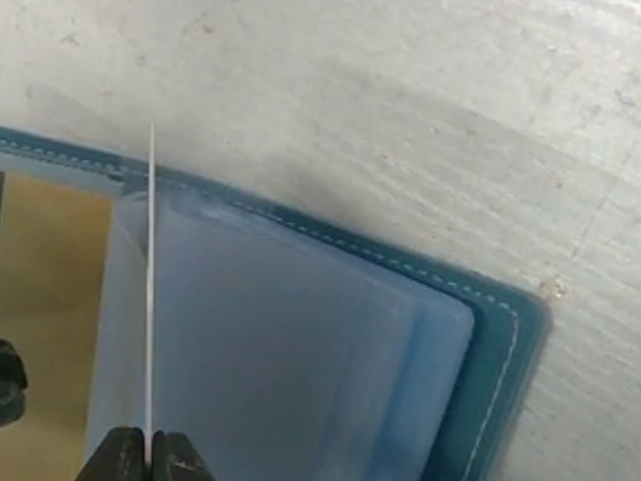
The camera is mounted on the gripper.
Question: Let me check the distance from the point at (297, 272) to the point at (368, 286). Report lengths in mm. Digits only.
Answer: 15

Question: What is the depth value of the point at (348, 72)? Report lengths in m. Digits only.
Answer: 0.179

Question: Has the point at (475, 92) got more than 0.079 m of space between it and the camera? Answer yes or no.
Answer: yes

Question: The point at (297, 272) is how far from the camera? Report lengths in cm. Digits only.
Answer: 17.6

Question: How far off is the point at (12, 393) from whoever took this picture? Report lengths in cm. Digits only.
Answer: 16.4

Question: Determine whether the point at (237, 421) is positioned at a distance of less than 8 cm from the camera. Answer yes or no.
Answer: no

